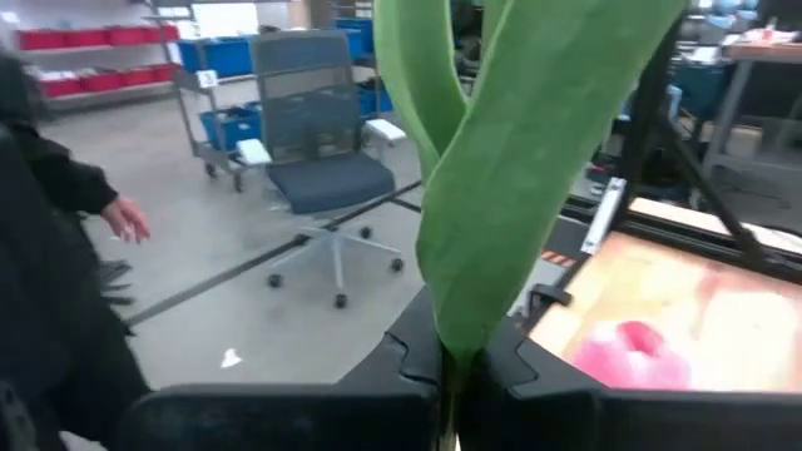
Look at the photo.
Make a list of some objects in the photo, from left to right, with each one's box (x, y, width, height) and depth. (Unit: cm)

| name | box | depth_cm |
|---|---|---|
| red plastic bin | [18, 30, 50, 20] | 355.2 |
| red plastic bin | [41, 79, 43, 20] | 377.2 |
| red plastic bin | [65, 30, 44, 18] | 371.7 |
| red plastic bin | [80, 71, 43, 22] | 396.4 |
| red plastic bin | [108, 26, 41, 20] | 386.8 |
| red plastic bin | [120, 68, 35, 18] | 412.8 |
| metal rolling cart | [145, 0, 118, 193] | 290.5 |
| blue plastic bin | [178, 36, 75, 42] | 256.4 |
| blue plastic bin | [199, 103, 64, 49] | 292.0 |
| gray office chair | [251, 30, 153, 278] | 193.3 |
| blue plastic bin | [336, 19, 39, 37] | 341.6 |
| blue plastic bin | [358, 88, 34, 29] | 371.5 |
| wooden workbench | [530, 200, 272, 191] | 55.6 |

